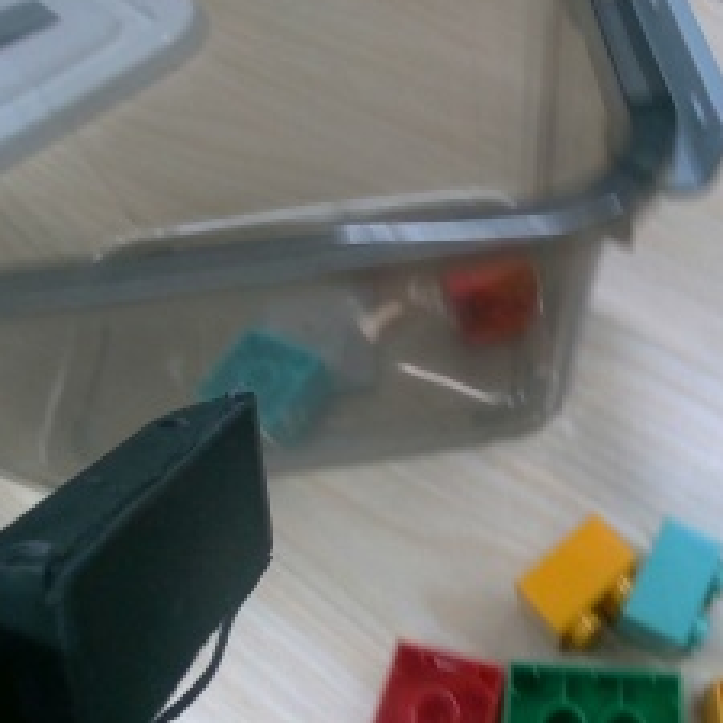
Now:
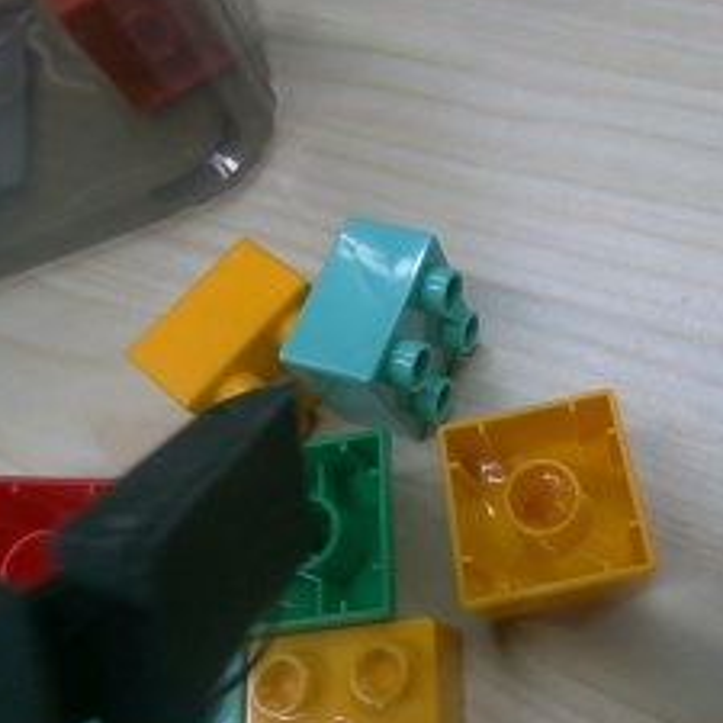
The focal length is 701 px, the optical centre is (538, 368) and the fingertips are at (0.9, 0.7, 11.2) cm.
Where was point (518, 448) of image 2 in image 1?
out of view
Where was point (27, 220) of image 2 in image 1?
[383, 418]
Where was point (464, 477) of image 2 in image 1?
out of view
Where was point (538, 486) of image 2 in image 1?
out of view
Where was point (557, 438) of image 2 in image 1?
out of view
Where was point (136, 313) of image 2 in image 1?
[454, 509]
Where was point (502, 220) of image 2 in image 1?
out of view
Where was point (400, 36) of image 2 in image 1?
[657, 329]
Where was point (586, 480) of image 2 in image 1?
out of view
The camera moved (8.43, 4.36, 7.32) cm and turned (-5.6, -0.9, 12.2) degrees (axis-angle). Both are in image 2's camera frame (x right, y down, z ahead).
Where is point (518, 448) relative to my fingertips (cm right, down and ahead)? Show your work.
Match in image 1: out of view, so can't triangulate
Depth by eye ≈ 12.5 cm
Right of the camera = (x - centre x) · depth / focal length = (518 - 538) · 12.5 / 701 = -0.4 cm
Down from the camera = (y - centre y) · depth / focal length = (448 - 368) · 12.5 / 701 = 1.4 cm
Offset = (right, down, depth) - fingertips = (-0.4, 1.4, 12.5) - (0.9, 0.7, 11.2) = (-1.3, 0.7, 1.3) cm
Between the fingers? maybe
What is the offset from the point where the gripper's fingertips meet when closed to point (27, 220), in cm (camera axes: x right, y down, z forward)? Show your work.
Match in image 1: (383, 418)
Lens distortion: small
Corrected for the turn = (383, 418) rotated by (5.6, 0.9, -12.2) degrees = (402, 380)
Shift in x = 402 - 27 = 375 px
Pixels from centre = 402 - 538 = -136 px
Depth = (focal length · move right - pixels from centre · move ahead) / shift = (701 · 8.43 - (-136) · 7.32) / 375 = (5909.43 - (-995.52)) / 375 = 6904.95 / 375 = 18.4 cm
Right of the camera ≈ -13.6 cm
Down from the camera ≈ -3.9 cm
Offset = (right, down, depth) - fingertips = (-13.6, -3.9, 18.4) - (0.9, 0.7, 11.2) = (-14.5, -4.6, 7.2) cm
Between the fingers? no
